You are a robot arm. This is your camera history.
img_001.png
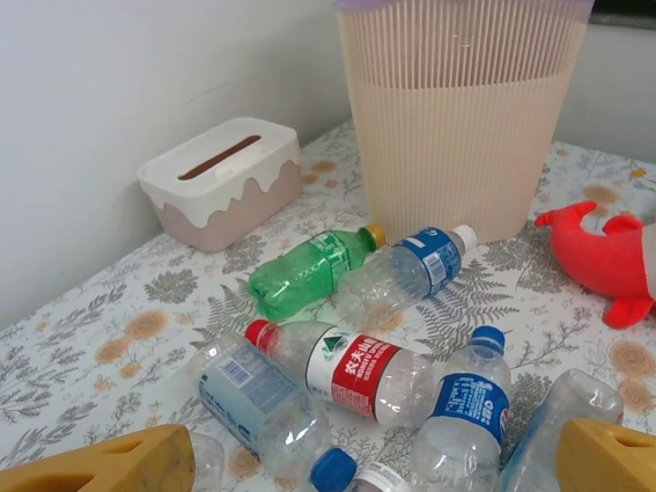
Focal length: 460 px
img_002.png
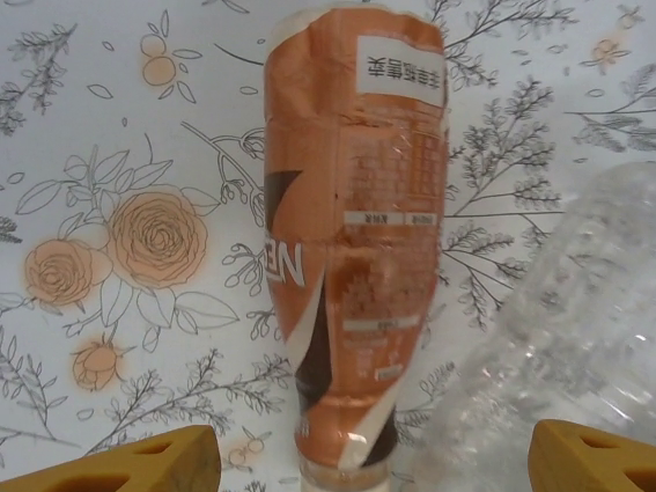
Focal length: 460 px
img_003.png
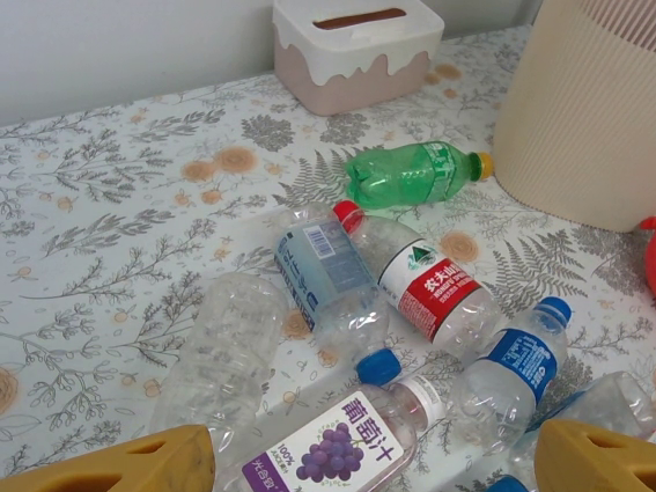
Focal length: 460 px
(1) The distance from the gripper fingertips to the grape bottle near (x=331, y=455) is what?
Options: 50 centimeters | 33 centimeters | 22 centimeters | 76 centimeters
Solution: 22 centimeters
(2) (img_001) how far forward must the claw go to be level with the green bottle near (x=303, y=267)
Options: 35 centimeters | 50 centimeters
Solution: 35 centimeters
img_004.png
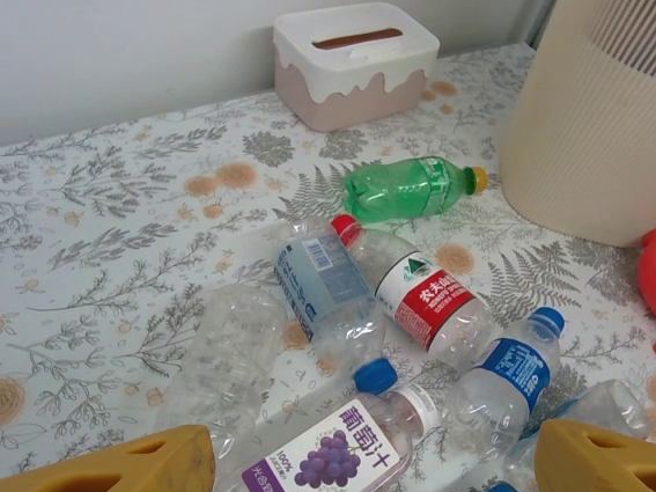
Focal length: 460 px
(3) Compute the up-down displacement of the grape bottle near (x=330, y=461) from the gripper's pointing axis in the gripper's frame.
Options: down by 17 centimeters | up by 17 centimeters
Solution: down by 17 centimeters
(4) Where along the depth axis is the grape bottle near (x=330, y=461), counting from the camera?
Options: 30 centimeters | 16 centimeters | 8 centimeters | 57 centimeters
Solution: 30 centimeters
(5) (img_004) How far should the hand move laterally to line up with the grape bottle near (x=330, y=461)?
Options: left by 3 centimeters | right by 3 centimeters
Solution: left by 3 centimeters
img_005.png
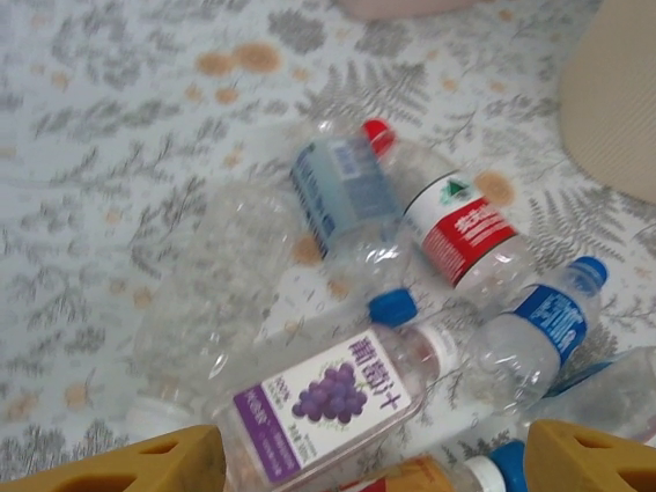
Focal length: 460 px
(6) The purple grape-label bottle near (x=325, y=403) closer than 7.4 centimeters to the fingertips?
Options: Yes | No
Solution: No
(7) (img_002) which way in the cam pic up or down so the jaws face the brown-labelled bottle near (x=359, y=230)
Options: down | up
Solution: up
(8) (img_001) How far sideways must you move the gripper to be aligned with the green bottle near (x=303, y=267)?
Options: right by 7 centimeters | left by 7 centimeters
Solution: left by 7 centimeters
